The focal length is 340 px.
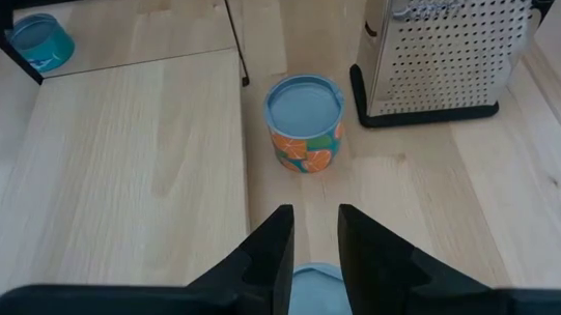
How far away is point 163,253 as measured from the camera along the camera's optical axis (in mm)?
230

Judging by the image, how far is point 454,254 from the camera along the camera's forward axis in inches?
9.86

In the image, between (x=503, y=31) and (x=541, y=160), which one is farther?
(x=541, y=160)

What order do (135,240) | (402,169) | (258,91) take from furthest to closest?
(258,91), (402,169), (135,240)

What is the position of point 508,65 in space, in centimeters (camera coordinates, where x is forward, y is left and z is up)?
(26.5, -18.3, 7.3)

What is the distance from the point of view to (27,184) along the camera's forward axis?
27.2cm

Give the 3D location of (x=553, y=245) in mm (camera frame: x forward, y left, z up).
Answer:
(246, -204, -65)

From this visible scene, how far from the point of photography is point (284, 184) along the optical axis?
295 millimetres

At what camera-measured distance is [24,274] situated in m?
0.23

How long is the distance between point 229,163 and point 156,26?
0.27m

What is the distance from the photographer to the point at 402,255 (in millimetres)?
70

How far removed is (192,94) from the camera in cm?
29.7

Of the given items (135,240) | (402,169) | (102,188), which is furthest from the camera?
(402,169)

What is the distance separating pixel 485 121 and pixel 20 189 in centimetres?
40.5

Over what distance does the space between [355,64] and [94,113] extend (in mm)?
255

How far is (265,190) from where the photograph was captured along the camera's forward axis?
0.968 feet

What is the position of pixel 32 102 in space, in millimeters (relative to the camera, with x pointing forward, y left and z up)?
(382, 283, 63)

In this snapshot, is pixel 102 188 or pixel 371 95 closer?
pixel 102 188

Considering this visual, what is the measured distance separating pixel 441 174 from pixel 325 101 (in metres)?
0.12

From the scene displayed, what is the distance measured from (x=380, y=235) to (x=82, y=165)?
26.9 cm

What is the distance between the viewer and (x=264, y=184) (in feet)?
0.98

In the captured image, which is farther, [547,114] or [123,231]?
[547,114]

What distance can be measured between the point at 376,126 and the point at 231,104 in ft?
0.44
